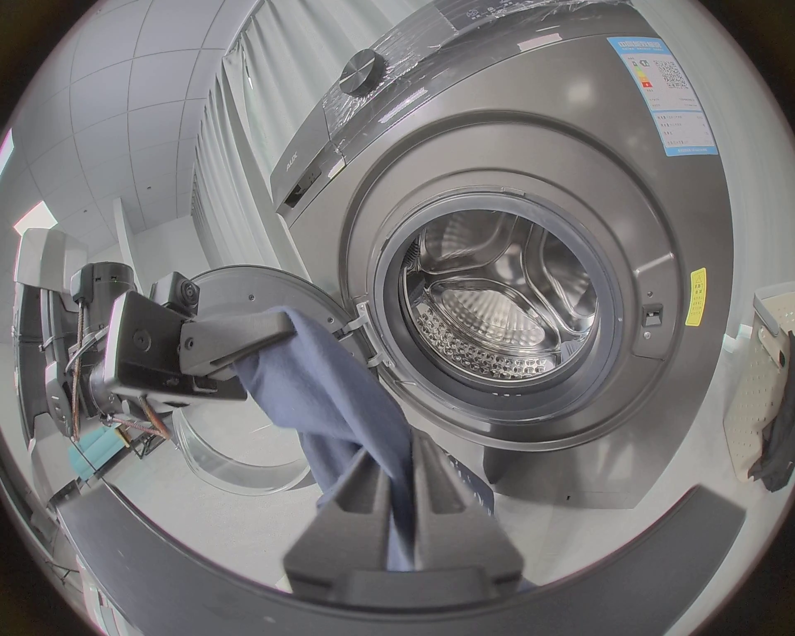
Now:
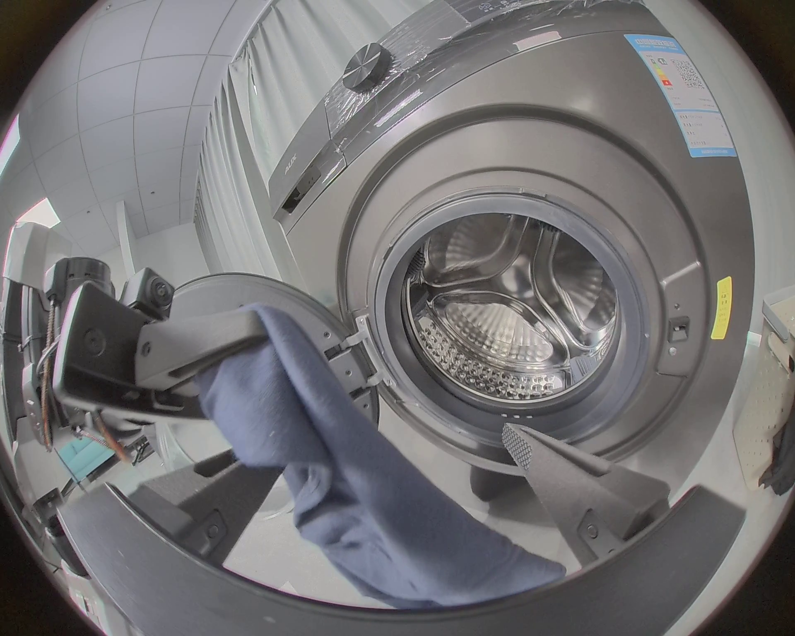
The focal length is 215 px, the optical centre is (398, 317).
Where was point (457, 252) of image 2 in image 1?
[453, 241]
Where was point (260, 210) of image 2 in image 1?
[259, 203]
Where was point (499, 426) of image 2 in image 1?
[491, 404]
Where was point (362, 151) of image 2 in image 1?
[359, 151]
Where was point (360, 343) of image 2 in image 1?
[361, 327]
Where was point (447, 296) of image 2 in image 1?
[444, 283]
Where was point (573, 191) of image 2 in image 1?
[550, 189]
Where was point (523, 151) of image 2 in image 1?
[505, 153]
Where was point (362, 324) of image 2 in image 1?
[363, 310]
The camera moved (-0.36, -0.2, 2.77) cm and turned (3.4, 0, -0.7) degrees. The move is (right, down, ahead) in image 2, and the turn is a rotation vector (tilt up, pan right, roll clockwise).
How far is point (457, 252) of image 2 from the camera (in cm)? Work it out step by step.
Same point in image 1: (453, 241)
Lens distortion: small
Without the rotation = (453, 241) rotated by (-3.4, 0, 0.7) degrees = (453, 256)
Parallax in x = 453 - 457 = -4 px, too small to triangulate
Depth: about 49.4 cm
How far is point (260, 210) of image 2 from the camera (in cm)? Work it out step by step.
Same point in image 1: (259, 203)
Lens distortion: too large to triangulate
Depth: about 110.8 cm
